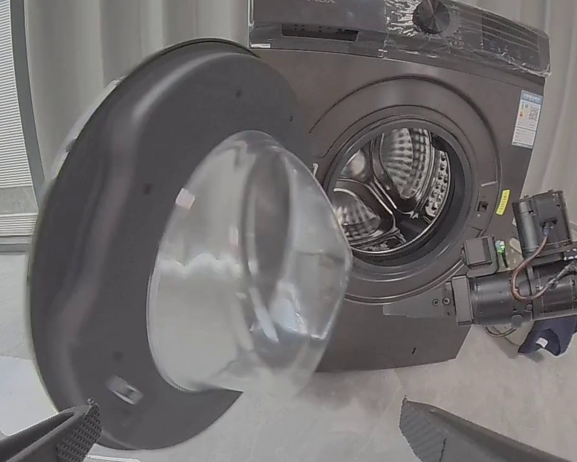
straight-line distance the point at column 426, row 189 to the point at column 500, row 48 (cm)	35.0
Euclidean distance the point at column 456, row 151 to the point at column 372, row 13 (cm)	29.2
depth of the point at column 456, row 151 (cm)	58.2
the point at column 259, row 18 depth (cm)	43.8
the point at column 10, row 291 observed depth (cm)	94.3
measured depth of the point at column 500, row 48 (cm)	49.7
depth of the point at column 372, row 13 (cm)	45.6
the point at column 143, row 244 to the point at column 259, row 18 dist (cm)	39.9
